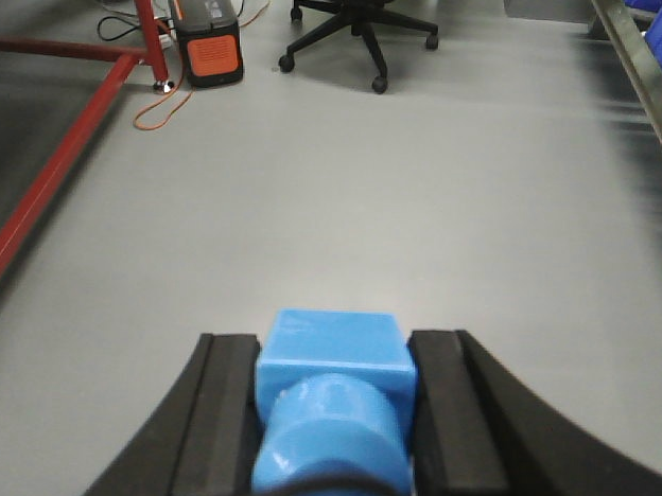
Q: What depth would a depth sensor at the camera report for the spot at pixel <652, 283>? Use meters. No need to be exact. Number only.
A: 1.4
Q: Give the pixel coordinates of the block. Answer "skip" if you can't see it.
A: <330, 357>
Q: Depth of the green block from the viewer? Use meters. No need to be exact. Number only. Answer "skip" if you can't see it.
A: skip
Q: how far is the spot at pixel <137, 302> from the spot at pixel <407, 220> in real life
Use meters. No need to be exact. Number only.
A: 0.8
